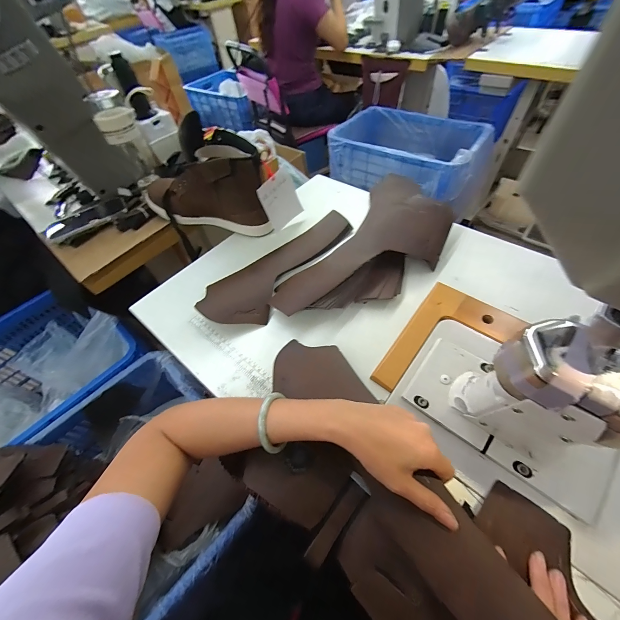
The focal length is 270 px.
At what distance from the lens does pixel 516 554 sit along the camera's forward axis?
255 mm

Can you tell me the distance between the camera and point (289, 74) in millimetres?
1264

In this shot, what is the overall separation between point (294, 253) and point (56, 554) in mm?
449

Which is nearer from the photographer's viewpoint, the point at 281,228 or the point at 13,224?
the point at 281,228

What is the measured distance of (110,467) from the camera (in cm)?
27.0

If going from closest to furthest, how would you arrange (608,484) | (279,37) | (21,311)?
(608,484) < (21,311) < (279,37)

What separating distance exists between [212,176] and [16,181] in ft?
2.330

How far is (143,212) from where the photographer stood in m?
0.581

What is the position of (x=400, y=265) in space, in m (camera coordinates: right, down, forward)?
(0.159, -0.078, 0.482)

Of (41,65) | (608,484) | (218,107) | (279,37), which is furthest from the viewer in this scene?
(218,107)

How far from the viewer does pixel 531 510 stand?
0.277m

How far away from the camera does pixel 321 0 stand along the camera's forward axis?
3.756ft

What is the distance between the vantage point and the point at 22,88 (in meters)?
0.456

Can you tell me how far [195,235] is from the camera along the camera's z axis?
29.12 inches

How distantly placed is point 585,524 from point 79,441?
82.3 centimetres

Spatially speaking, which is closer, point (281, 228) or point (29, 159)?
point (281, 228)

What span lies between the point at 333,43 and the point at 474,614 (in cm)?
172.3

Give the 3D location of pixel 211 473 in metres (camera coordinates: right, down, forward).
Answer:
(-0.181, 0.298, 0.500)

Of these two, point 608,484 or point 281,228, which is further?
point 281,228

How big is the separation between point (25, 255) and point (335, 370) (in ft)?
3.638

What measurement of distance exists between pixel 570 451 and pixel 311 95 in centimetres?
153.4

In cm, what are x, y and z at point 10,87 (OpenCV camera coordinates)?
(-48.9, -36.3, 44.5)

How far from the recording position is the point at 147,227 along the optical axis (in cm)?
57.8
